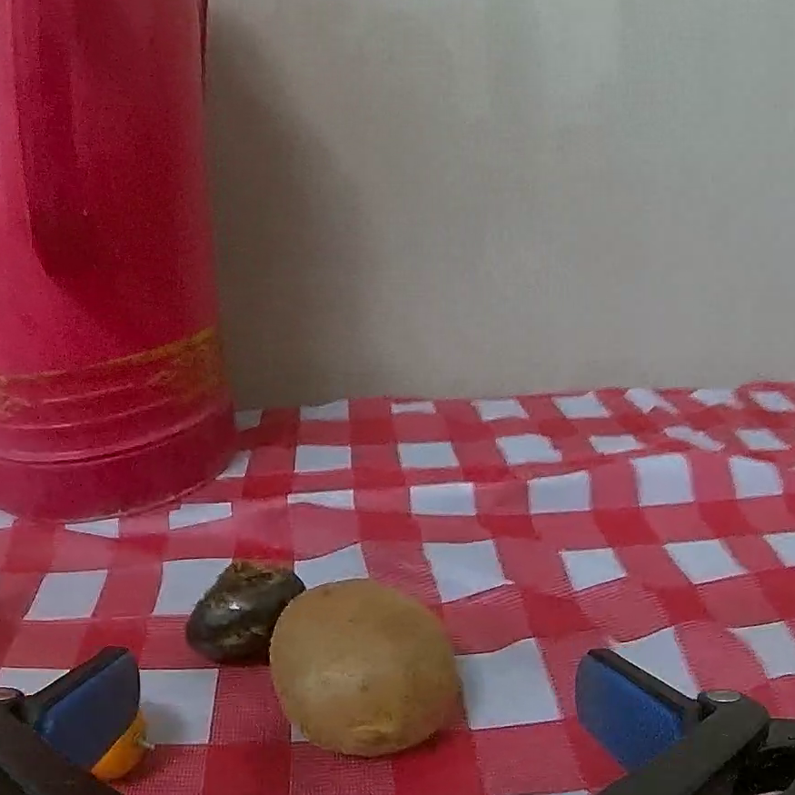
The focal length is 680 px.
If the brown kiwi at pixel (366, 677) were turned to face the dark fruit at pixel (230, 627), would it be facing to the right or left in the photo?
(A) right
(B) left
Answer:
B
If you stuck a marker halfway between the brown kiwi and the dark fruit at pixel (230, 627), which side of the marker would the dark fruit at pixel (230, 627) be on, right or left?
(A) right
(B) left
Answer:
B
